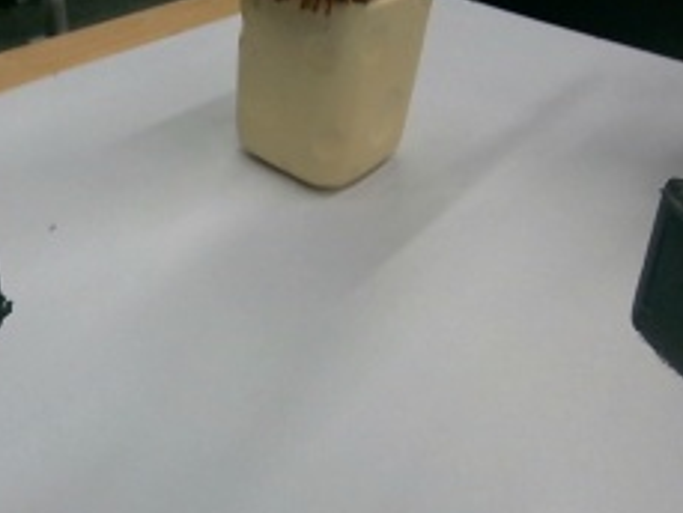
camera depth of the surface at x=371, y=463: 24.3 cm.
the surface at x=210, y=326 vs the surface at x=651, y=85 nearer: The surface at x=210, y=326.
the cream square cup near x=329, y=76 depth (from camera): 31.8 cm.
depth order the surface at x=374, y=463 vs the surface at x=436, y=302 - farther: The surface at x=436, y=302.
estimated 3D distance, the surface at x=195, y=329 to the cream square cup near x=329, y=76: 14.0 cm.
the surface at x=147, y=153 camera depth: 37.7 cm.
